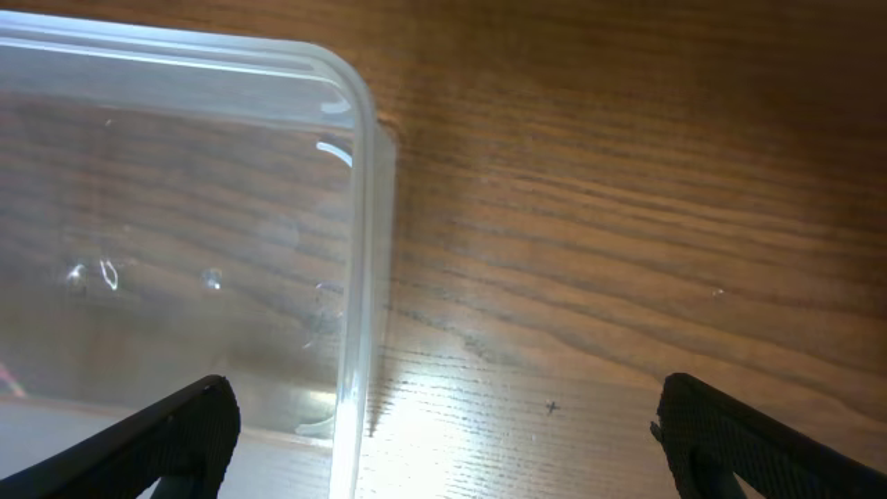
**Question:** Tell me the sideways distance I'd have to cover to line up with the container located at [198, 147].
**Answer:** My estimate is 118 mm left.

**Question:** Checking: how far is the container from my camera right now?
**Answer:** It's roughly 217 mm from the lens.

**Question:** Teleop check: in the wrist view, should I jog up or down to line up with the container, and how far?
**Answer:** Estimate: 25 mm up.

